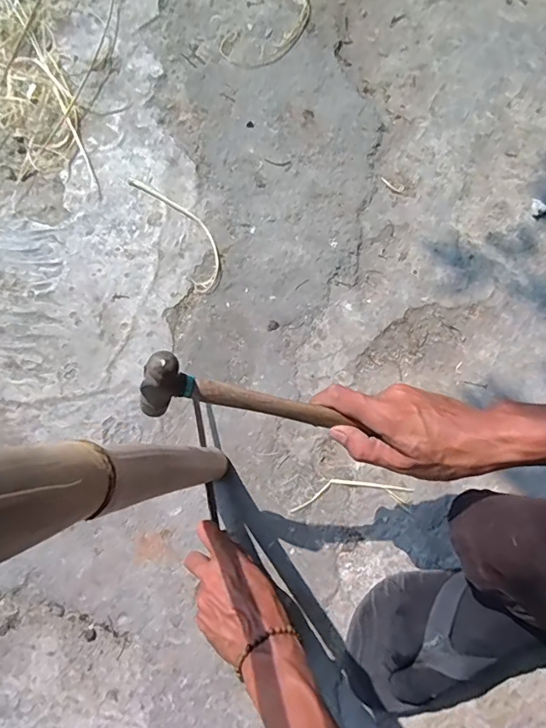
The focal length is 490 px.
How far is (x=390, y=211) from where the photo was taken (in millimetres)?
661

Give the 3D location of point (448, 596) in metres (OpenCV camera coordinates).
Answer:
(0.183, 0.242, 0.512)

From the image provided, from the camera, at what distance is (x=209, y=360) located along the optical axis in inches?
24.31

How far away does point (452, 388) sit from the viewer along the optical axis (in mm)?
615

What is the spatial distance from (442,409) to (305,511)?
0.247 m

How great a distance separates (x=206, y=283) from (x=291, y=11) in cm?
43.6

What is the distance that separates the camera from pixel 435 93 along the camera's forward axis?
69.9cm

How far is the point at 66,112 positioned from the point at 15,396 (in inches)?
15.85

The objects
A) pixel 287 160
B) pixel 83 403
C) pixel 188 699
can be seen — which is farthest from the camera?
pixel 287 160

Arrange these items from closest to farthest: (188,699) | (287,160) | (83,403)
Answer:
(188,699)
(83,403)
(287,160)

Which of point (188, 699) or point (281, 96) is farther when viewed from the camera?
point (281, 96)

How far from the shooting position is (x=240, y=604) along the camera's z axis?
0.468 metres

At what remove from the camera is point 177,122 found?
2.268 feet

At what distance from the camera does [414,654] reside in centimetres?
49.6

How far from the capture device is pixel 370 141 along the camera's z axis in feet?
2.231

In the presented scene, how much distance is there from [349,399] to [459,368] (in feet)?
0.937

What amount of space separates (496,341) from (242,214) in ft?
1.210

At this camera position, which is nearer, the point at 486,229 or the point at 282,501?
the point at 282,501

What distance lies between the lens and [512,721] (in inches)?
20.97

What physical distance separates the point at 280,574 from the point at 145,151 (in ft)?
1.887

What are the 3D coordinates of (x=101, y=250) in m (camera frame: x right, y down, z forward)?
(-0.225, -0.150, 0.646)

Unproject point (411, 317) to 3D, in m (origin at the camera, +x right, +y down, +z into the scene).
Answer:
(0.178, -0.060, 0.634)

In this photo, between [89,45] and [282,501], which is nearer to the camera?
[282,501]
